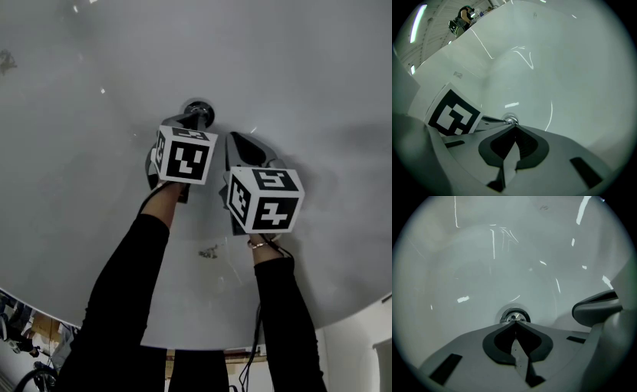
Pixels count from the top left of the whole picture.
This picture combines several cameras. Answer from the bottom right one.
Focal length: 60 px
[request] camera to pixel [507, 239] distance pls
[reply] Approx. 214 millimetres.
